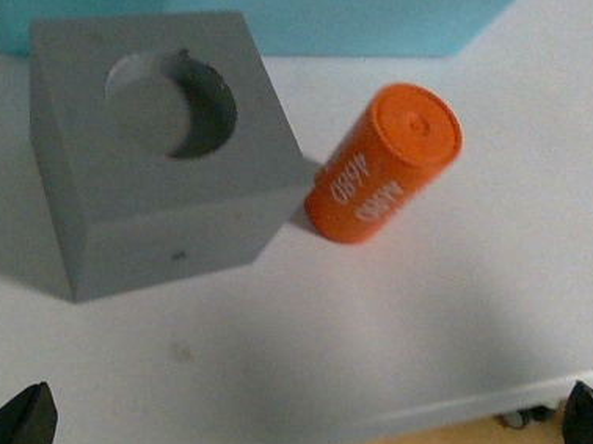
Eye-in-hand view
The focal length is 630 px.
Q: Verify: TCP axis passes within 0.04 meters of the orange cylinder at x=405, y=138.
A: no
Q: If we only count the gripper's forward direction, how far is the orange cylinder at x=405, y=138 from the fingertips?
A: 0.175 meters
